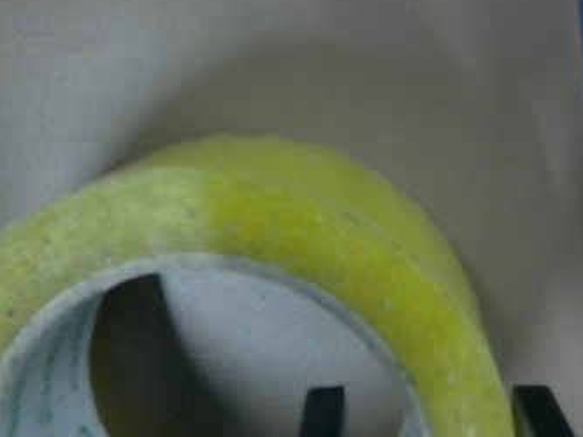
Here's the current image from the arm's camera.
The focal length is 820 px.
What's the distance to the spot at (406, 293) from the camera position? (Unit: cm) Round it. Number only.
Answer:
13
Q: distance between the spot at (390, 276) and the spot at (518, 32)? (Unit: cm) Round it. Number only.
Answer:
7
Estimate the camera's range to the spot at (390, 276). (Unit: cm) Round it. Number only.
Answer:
13
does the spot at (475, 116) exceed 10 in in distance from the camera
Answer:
no
